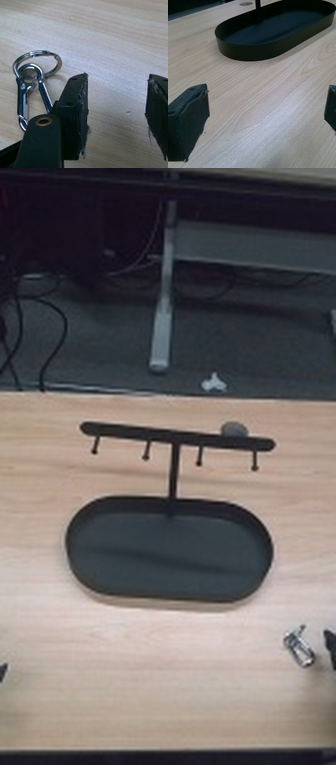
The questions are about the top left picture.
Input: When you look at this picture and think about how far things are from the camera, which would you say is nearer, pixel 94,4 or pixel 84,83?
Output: pixel 84,83
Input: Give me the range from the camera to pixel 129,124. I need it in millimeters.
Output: 125 millimeters
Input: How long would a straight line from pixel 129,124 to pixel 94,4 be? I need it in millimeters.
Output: 101 millimeters
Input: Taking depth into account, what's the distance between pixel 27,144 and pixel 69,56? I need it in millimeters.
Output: 90 millimeters
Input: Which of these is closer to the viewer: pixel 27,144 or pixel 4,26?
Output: pixel 27,144
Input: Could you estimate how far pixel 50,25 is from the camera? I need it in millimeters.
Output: 154 millimeters
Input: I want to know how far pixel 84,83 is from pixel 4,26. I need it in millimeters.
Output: 96 millimeters
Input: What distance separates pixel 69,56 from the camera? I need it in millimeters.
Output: 144 millimeters
